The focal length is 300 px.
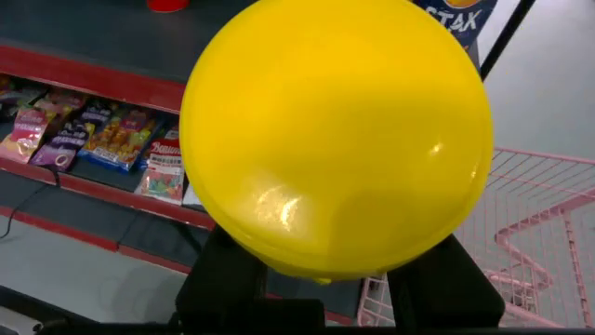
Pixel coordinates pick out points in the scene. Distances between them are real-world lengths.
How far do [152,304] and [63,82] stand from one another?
874 millimetres

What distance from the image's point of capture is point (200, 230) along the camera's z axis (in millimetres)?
1106

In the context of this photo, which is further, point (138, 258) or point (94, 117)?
point (138, 258)

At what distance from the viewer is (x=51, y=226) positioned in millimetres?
1151

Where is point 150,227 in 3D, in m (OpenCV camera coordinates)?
(-0.517, 0.218, 1.115)

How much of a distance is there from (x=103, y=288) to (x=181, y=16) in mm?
1023

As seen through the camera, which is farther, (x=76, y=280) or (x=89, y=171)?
(x=76, y=280)

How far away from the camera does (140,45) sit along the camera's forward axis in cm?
43.3

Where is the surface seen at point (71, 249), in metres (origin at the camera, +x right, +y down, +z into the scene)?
(-0.830, 0.309, 1.151)

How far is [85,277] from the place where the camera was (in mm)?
1103

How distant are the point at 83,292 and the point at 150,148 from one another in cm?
66.3

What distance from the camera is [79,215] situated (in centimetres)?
114.2

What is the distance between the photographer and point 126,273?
1.108 meters

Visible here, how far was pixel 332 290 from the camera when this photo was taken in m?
0.983

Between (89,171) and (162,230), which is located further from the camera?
(162,230)

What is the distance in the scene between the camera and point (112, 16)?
48.3cm

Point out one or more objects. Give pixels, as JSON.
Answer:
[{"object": "red chip can", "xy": [168, 4]}]

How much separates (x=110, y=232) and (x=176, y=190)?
547 millimetres
